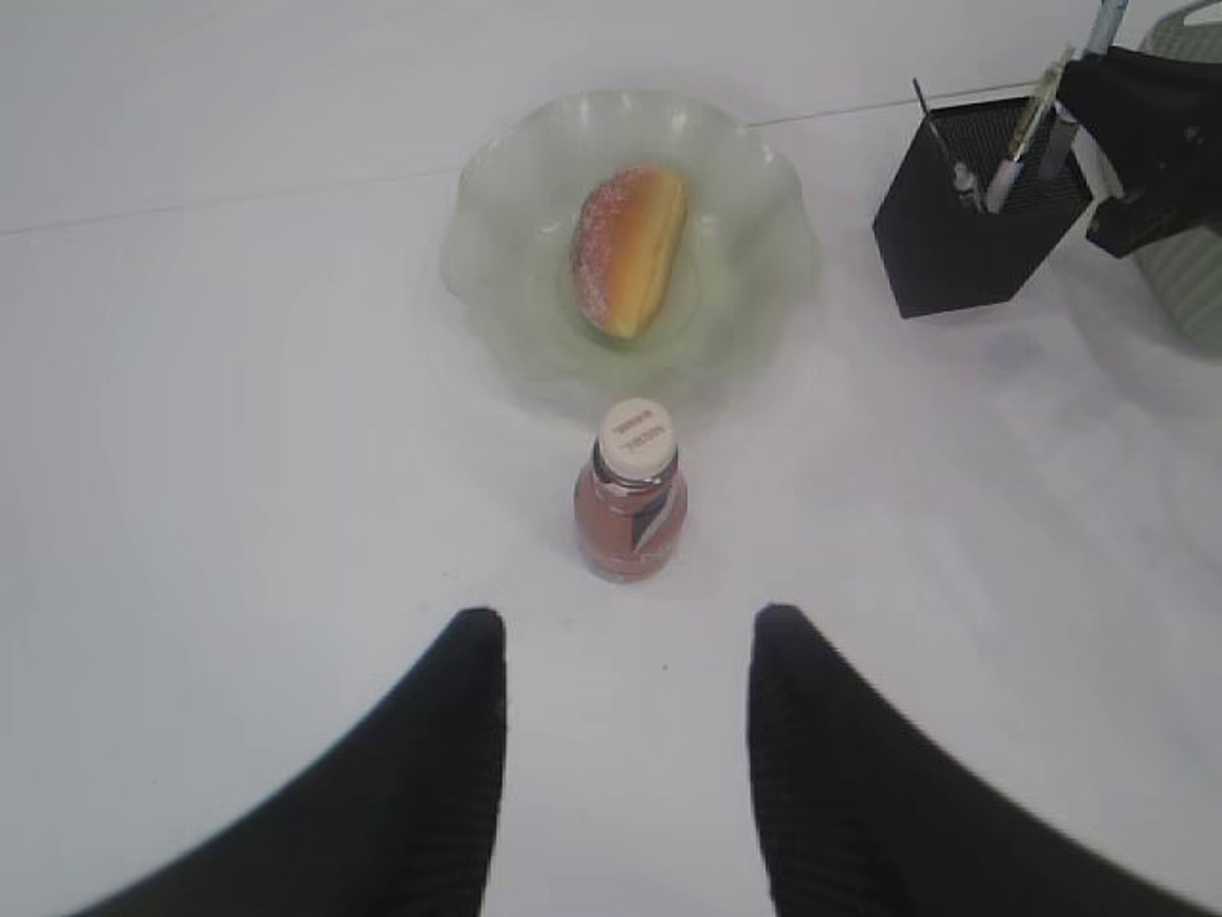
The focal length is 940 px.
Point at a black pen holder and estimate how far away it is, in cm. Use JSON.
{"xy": [951, 256], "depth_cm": 52.1}
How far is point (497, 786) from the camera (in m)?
0.112
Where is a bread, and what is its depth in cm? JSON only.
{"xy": [631, 228], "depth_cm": 53.8}
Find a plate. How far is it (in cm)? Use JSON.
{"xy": [745, 258], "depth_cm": 58.4}
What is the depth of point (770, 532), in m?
0.535
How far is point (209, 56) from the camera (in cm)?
66.0
